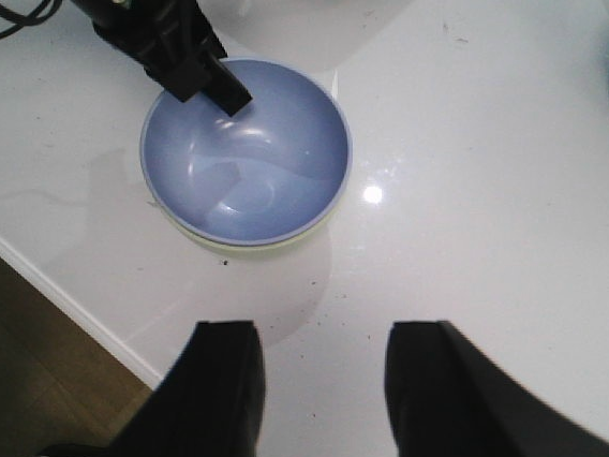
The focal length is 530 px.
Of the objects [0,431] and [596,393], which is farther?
[0,431]

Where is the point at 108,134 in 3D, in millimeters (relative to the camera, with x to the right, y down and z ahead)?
(-159, -76, 432)

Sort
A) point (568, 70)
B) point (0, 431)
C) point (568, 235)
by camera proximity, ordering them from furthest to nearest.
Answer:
point (0, 431), point (568, 70), point (568, 235)

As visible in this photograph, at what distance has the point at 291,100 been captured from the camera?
14.80 inches

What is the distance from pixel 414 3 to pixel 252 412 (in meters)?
0.51

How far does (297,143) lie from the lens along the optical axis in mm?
390

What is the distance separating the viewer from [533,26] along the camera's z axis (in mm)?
507

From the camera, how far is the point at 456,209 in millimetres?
405

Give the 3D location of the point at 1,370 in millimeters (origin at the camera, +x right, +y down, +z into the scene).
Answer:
(-598, 280, 1066)

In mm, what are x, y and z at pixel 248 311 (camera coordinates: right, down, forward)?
(-39, 57, 363)

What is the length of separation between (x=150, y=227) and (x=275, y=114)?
12.4 cm

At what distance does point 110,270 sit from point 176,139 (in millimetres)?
103

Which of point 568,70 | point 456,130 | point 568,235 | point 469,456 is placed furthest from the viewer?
point 568,70

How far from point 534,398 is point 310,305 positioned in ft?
0.94

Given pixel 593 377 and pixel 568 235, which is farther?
pixel 568 235

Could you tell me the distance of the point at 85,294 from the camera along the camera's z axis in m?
0.37

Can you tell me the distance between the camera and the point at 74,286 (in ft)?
1.21

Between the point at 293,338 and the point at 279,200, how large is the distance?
99 millimetres

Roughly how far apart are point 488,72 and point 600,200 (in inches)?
5.89

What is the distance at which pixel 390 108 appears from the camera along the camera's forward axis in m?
0.45

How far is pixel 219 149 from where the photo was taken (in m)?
0.39

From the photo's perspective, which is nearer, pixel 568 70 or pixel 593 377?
pixel 593 377

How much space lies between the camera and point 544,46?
0.49 m
